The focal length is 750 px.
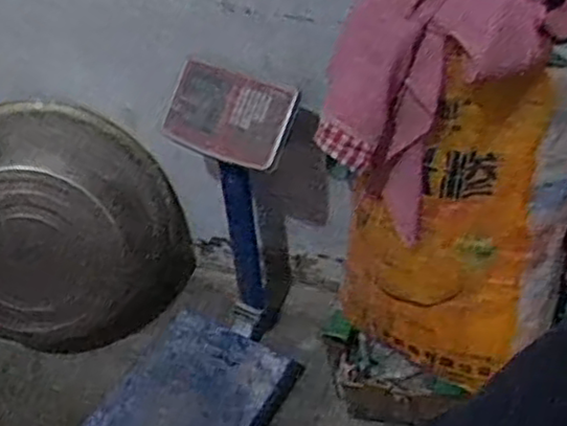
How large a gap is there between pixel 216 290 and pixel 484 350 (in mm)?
784

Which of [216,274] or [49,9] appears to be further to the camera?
[216,274]

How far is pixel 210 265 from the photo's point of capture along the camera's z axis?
1.79 m

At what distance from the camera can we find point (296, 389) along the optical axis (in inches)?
60.51

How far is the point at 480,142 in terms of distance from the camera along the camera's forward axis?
3.369 feet

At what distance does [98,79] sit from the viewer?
1.56m

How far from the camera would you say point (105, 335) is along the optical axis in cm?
175.5

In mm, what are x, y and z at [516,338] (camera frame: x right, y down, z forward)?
(364, 196, 1182)

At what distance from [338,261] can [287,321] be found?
9.04 inches

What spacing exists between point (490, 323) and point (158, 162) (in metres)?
0.84

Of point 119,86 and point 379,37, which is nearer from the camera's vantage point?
point 379,37

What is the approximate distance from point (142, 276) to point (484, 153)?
0.92 metres

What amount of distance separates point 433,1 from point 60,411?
1.14m

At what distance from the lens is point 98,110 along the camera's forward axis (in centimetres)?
163.9

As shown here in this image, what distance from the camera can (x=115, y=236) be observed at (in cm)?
161.0

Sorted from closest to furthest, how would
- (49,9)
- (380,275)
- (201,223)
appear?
(380,275) → (49,9) → (201,223)

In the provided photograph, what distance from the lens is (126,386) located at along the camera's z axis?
59.96 inches

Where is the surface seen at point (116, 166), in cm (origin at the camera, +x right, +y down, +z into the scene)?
(-35.5, -9.8, 159.2)

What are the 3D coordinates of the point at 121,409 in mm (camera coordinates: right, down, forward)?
(-323, 393, 1493)

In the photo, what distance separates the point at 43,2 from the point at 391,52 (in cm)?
81.6

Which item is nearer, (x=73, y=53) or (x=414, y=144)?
(x=414, y=144)

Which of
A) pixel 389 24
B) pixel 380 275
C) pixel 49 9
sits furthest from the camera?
pixel 49 9

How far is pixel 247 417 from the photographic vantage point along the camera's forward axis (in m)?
1.51
